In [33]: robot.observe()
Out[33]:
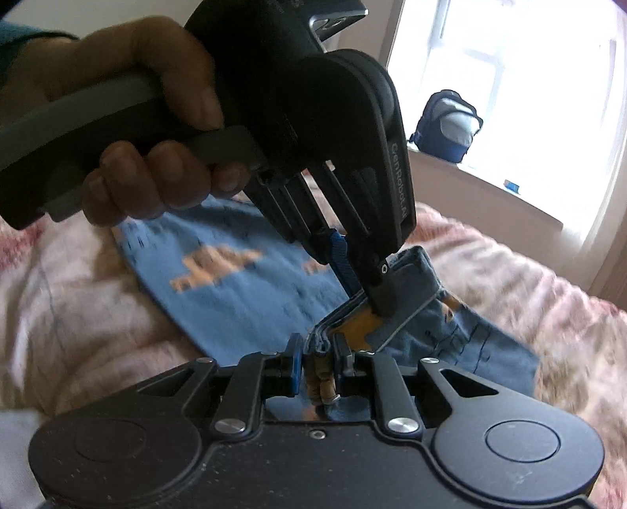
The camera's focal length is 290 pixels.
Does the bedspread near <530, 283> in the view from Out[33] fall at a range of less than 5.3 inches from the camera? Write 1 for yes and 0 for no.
0
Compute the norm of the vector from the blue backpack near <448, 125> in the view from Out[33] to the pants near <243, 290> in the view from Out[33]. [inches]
63.3 inches
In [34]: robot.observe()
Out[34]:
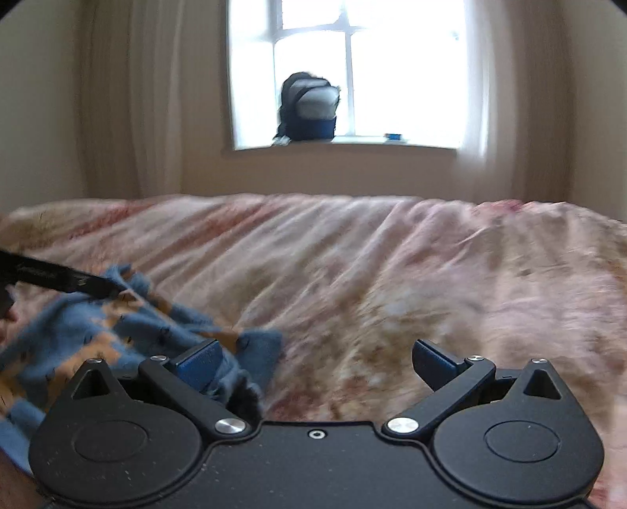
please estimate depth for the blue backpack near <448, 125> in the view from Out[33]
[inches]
55.4 inches
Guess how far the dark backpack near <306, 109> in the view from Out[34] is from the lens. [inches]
58.2 inches
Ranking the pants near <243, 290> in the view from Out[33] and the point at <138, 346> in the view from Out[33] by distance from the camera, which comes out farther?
the pants near <243, 290> in the view from Out[33]
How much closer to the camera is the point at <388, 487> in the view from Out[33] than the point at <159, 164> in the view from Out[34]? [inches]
59.7 inches
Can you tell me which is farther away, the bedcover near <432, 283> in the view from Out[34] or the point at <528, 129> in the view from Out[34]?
the point at <528, 129> in the view from Out[34]
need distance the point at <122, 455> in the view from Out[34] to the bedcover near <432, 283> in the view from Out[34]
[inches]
8.6 inches
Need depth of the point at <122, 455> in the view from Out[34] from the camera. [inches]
1.4 inches
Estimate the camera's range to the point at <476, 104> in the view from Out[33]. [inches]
69.3 inches
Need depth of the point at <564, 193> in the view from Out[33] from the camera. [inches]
60.1 inches
